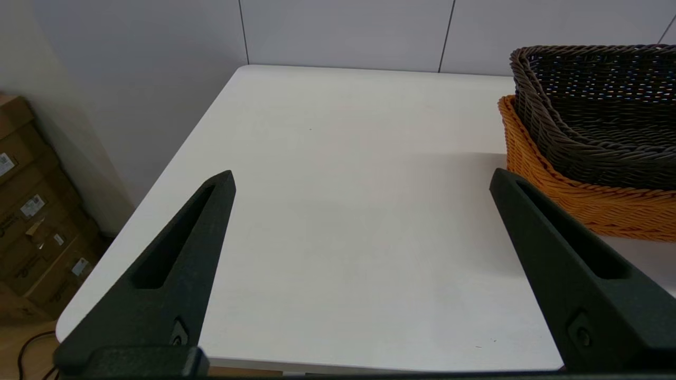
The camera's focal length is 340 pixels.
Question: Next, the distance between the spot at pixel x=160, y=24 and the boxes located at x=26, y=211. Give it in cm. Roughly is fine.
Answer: 64 cm

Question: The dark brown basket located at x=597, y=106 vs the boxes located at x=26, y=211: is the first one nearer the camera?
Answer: yes

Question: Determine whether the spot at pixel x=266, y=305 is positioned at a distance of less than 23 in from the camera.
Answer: yes

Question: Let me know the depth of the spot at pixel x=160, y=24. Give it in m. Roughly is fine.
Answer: 0.64 m

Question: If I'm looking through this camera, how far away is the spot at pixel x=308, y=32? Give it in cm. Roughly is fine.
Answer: 65 cm

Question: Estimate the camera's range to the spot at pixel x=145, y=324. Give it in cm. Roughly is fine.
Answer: 6 cm

